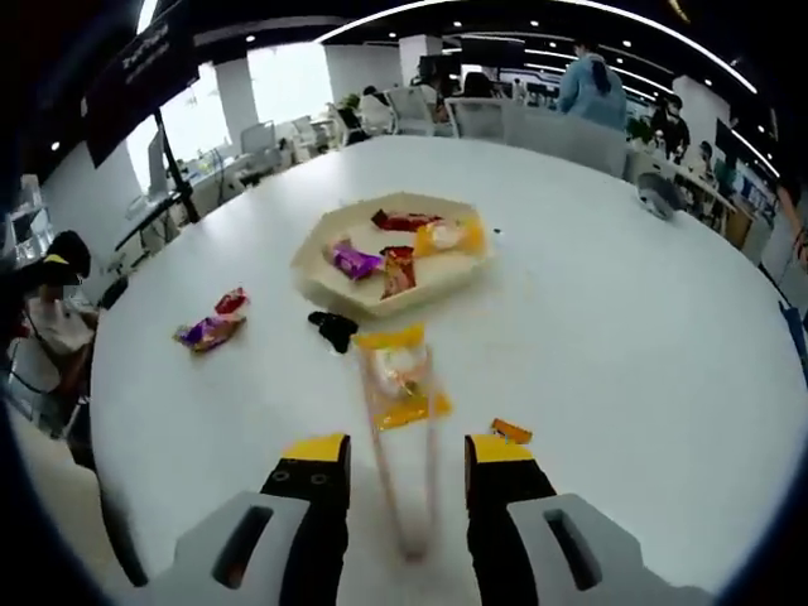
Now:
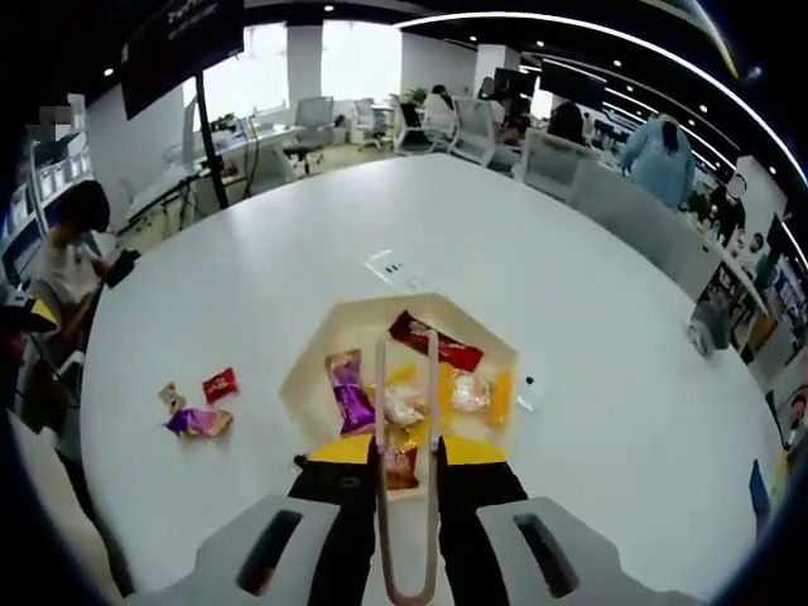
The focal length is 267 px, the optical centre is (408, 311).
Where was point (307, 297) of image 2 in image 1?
[297, 232]
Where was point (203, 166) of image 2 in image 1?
[174, 191]
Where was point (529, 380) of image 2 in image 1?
[497, 231]
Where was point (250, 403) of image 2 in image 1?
[262, 303]
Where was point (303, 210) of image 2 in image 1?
[277, 193]
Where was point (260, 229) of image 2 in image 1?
[243, 214]
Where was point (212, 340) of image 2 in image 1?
[219, 283]
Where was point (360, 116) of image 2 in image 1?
[301, 135]
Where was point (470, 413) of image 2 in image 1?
[450, 248]
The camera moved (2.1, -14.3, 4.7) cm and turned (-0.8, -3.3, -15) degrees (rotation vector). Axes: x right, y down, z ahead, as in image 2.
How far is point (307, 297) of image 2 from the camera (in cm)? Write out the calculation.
Match in image 1: (297, 232)
Lens distortion: too large to triangulate
Estimated depth: about 32.6 cm
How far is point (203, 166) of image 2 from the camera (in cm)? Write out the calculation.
Match in image 1: (174, 191)
Lens distortion: too large to triangulate
Estimated depth: about 58.2 cm
